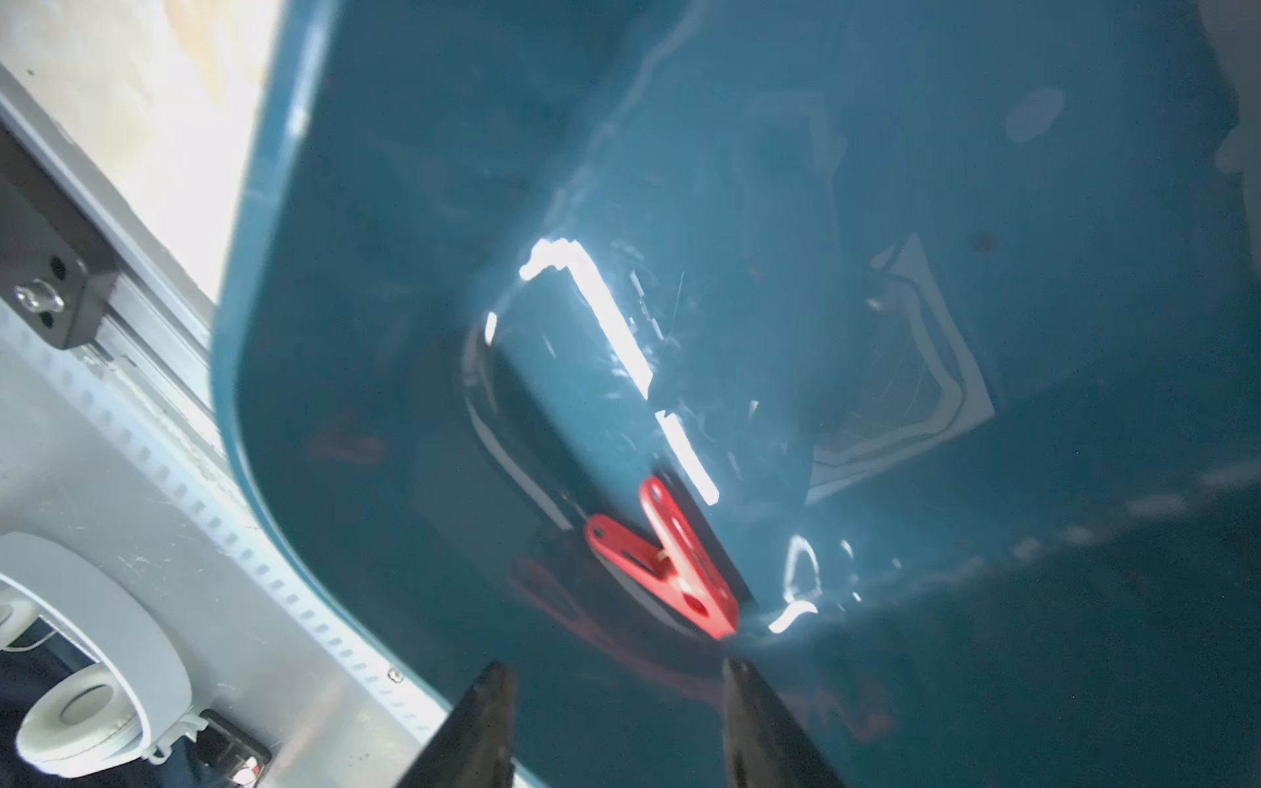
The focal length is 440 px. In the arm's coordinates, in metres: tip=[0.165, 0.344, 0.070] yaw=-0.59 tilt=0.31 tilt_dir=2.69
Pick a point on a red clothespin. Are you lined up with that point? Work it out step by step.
Red clothespin: at (672, 570)
Going straight down, the gripper lands at: (668, 523)
Offset right in the picture ≈ 0.002 m
Offset up in the picture ≈ -0.018 m
Picture right, in the arm's axes = (cos(yaw), sin(yaw)) = (cos(-0.59), sin(-0.59)) = (0.831, -0.556)
Picture up, in the arm's axes = (-sin(yaw), cos(yaw)) = (0.556, 0.831)
Move = offset right × picture right + offset up × picture up = 0.002 × (0.831, -0.556) + (-0.018) × (0.556, 0.831) = (-0.008, -0.016) m
Goal = tip + move = (0.165, 0.344) + (-0.008, -0.016) = (0.157, 0.328) m
Length of the move = √((-0.008)² + (-0.016)²) = 0.018 m
Lined up (within 0.02 m)? 0.018 < 0.02, so yes
